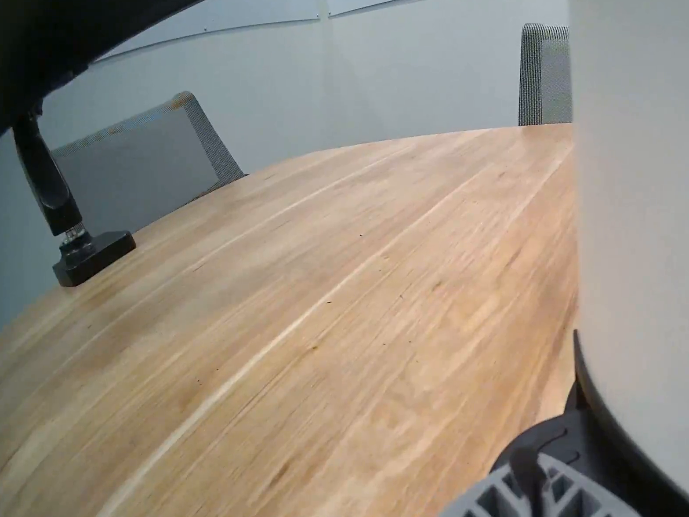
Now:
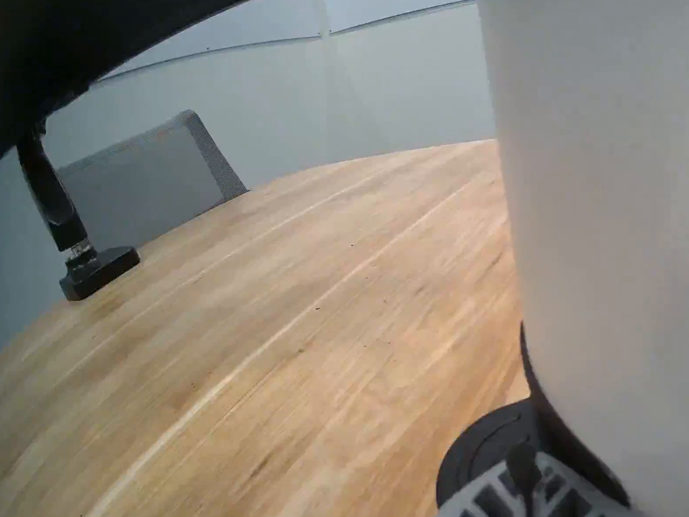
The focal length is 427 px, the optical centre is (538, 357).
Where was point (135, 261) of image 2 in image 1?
[131, 246]
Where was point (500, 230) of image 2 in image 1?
[515, 223]
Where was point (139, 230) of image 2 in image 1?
[134, 214]
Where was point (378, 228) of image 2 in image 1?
[387, 218]
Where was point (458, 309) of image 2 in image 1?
[480, 307]
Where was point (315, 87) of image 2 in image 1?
[313, 71]
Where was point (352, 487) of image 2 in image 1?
[383, 499]
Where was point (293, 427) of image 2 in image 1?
[313, 432]
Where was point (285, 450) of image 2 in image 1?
[306, 457]
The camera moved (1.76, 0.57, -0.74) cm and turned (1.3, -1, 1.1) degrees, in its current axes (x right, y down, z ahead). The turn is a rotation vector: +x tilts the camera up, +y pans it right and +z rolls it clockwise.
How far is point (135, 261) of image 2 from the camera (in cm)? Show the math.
In image 1: (131, 246)
Lens distortion: too large to triangulate
Depth by eye ≈ 45.9 cm
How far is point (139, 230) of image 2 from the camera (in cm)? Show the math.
In image 1: (134, 214)
Lens distortion: too large to triangulate
Depth by eye ≈ 79.3 cm
